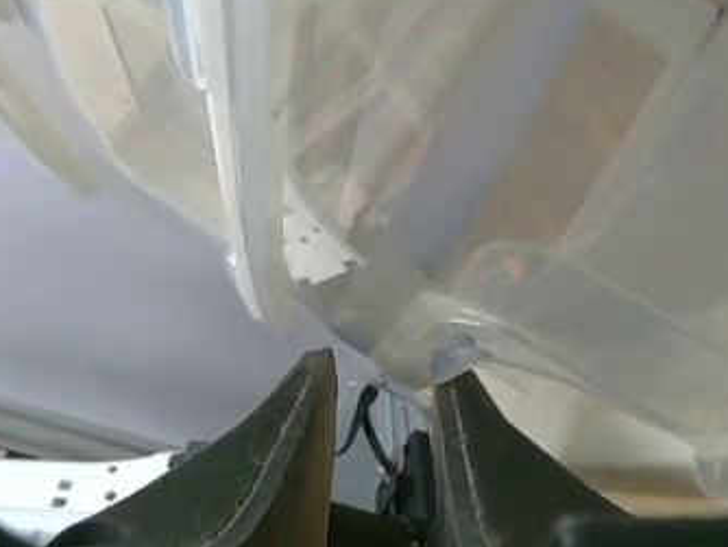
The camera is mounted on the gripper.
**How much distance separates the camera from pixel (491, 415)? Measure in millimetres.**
about 111mm

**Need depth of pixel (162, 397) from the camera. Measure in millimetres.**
about 811mm

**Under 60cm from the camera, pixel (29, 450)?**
no

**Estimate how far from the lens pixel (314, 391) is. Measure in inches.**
about 5.0in

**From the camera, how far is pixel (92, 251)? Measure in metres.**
about 0.728m

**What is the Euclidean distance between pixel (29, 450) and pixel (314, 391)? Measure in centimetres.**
about 71.3cm

